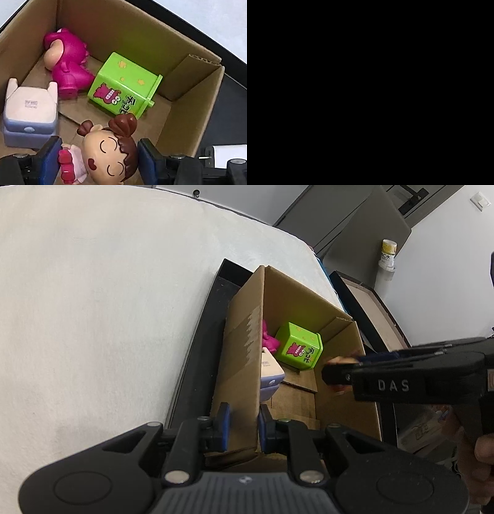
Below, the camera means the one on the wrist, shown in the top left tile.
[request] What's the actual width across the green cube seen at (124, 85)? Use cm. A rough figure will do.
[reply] 5
